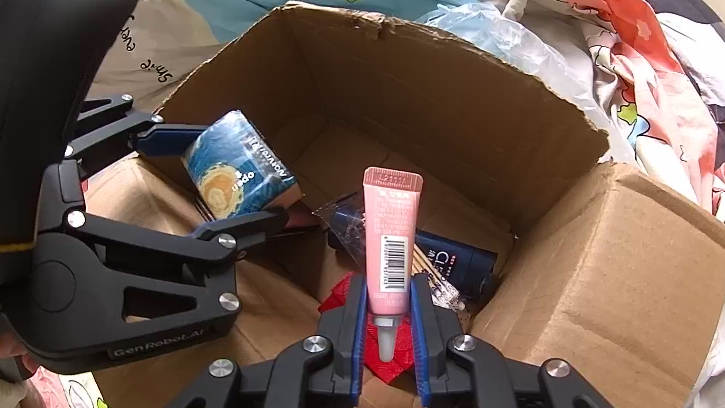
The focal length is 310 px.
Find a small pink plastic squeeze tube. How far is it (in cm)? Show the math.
Location: (390, 192)
Opposite edges: (377, 327), (394, 170)
Size in the image = sqrt((394 - 377)**2 + (327 - 170)**2) = 158 px
Actual size ~ 6.4 cm
Depth = focal length * actual size / size in the image = 310 * 6.4 / 158 = 12.6 cm
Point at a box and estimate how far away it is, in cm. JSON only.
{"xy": [612, 269], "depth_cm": 9.1}
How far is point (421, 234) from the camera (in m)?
0.23
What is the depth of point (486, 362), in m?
0.07
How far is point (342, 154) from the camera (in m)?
0.30
